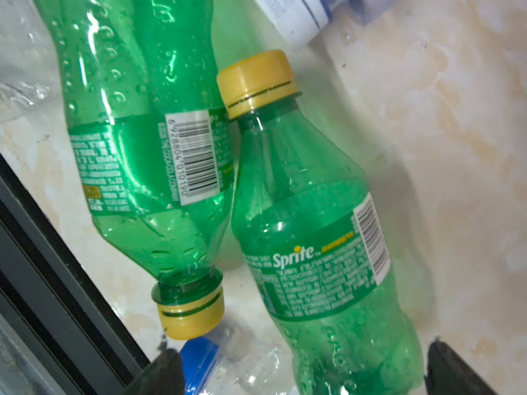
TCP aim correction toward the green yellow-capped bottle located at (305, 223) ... 0.002 m right; 0.023 m up
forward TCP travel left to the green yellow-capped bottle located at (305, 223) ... 0.034 m
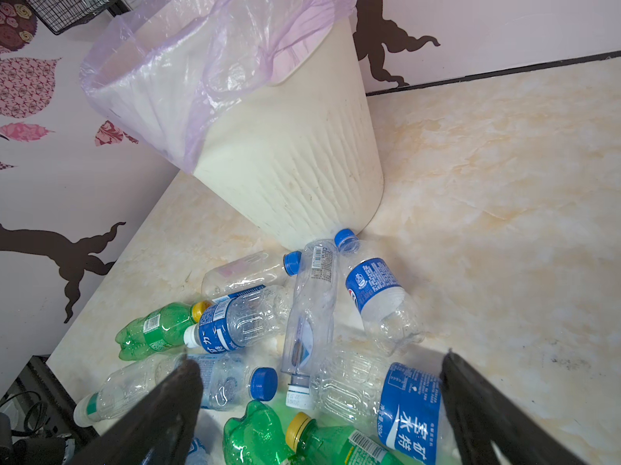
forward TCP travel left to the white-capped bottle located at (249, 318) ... 0.181 m
